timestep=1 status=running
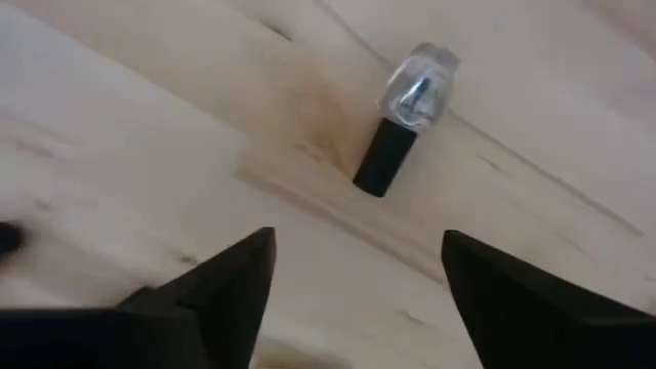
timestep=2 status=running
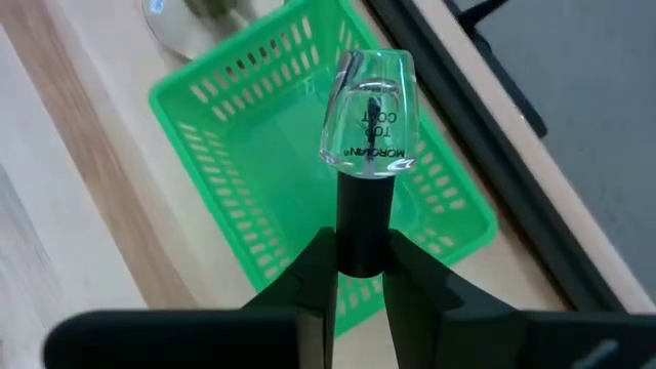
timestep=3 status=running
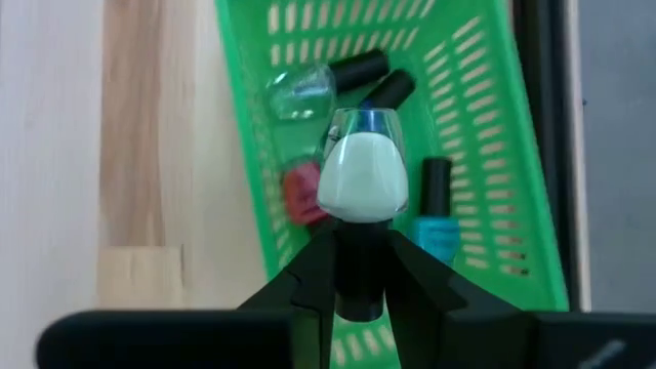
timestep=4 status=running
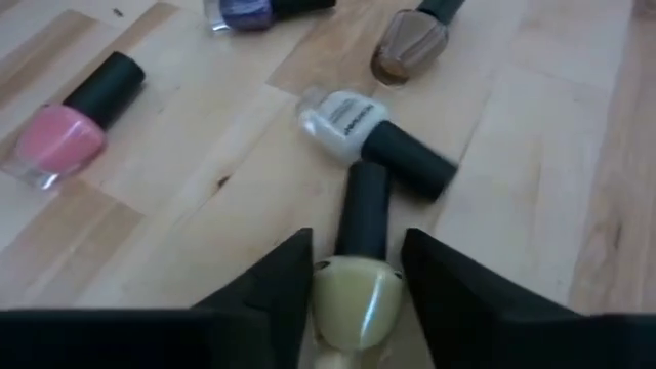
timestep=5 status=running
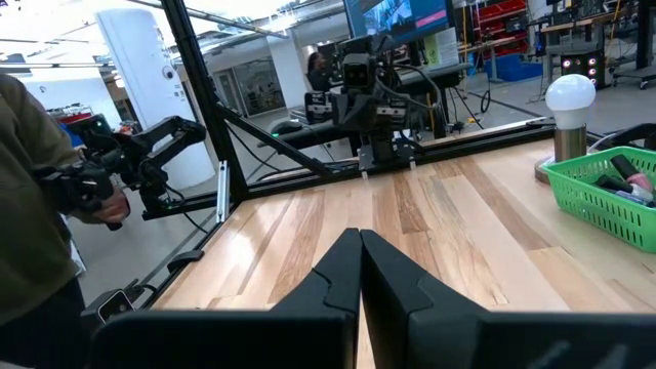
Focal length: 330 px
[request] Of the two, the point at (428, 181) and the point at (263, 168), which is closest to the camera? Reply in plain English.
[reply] The point at (428, 181).
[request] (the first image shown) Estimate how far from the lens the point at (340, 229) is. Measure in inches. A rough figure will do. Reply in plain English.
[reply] Roughly 7 inches.
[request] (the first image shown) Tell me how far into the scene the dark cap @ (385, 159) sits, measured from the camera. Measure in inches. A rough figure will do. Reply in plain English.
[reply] Depth: 6 inches.
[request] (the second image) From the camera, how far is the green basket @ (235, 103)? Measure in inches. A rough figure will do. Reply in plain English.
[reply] Somewhere near 8 inches.
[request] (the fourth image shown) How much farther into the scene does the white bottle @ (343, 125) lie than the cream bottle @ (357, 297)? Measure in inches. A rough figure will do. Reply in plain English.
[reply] Around 1 inch, I think.
